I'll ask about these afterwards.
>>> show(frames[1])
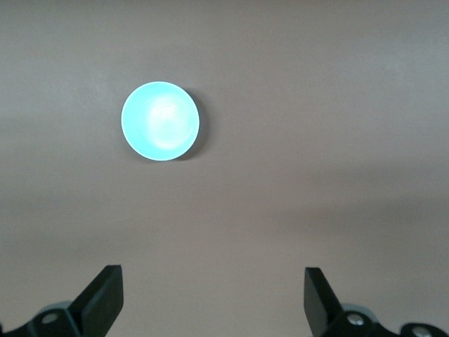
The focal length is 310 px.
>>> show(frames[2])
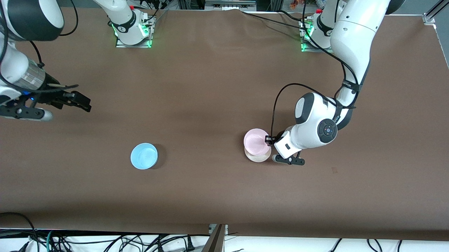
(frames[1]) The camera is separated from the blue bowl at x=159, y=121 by 0.513 metres.
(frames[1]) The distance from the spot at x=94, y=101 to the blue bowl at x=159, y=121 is 0.115 metres.
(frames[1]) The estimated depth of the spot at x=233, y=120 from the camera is 0.511 metres.
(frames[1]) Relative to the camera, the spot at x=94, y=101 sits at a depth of 0.521 metres.
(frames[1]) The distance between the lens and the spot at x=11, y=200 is 0.558 metres.
